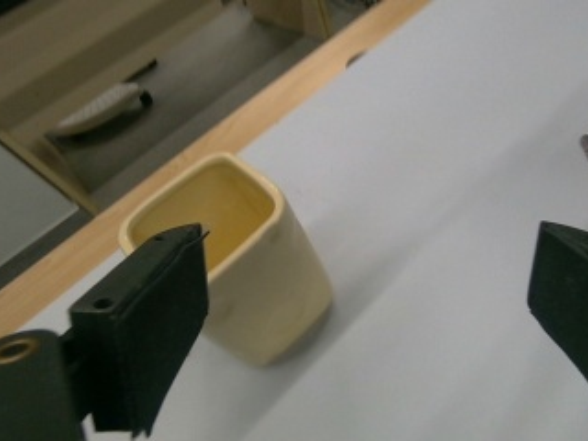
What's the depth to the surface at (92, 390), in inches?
Around 2.6 in.

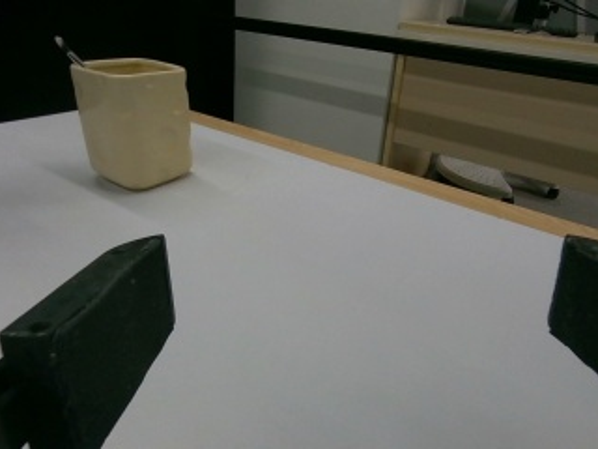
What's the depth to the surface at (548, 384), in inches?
Around 8.6 in.

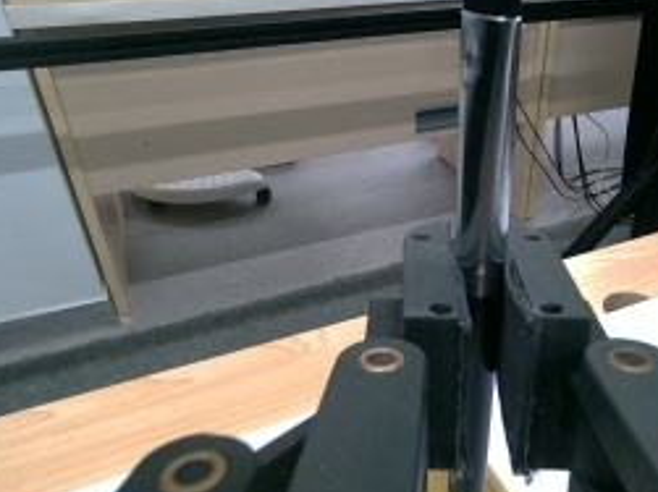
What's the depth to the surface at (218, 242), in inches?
Around 68.6 in.

